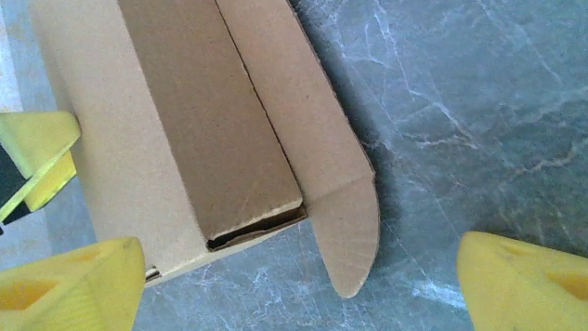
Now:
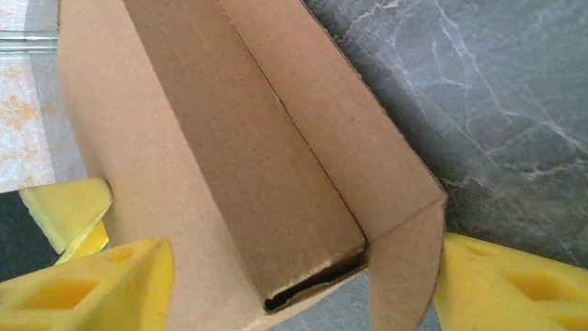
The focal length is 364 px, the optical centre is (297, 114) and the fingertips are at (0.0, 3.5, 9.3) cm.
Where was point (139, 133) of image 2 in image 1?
[109, 80]
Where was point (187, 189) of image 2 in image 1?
[150, 139]
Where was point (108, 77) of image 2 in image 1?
[79, 19]
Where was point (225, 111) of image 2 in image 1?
[191, 71]
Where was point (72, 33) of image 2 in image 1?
out of view
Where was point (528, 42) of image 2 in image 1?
[434, 36]
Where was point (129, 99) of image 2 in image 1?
[100, 46]
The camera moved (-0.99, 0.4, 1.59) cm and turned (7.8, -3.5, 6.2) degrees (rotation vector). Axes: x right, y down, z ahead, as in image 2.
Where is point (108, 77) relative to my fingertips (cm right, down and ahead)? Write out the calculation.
In image 1: (79, 19)
Lens distortion: too large to triangulate
Depth by eye ≈ 15.5 cm
Right of the camera = (x - centre x) * depth / focal length = (108 - 297) * 15.5 / 364 = -8.0 cm
Down from the camera = (y - centre y) * depth / focal length = (77 - 114) * 15.5 / 364 = -1.6 cm
From the fingertips = (right, down, depth) - fingertips = (-8.0, -1.6, 15.5) - (0.0, 3.5, 9.3) = (-8.0, -5.1, 6.2) cm
Between the fingers? no
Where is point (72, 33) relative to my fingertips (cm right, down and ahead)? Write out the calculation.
In image 1: out of view, so can't triangulate
Depth by eye ≈ 18.9 cm
Right of the camera = (x - centre x) * depth / focal length = (72 - 297) * 18.9 / 364 = -11.7 cm
Down from the camera = (y - centre y) * depth / focal length = (33 - 114) * 18.9 / 364 = -4.2 cm
From the fingertips = (right, down, depth) - fingertips = (-11.7, -4.2, 18.9) - (0.0, 3.5, 9.3) = (-11.7, -7.7, 9.6) cm
Between the fingers? no
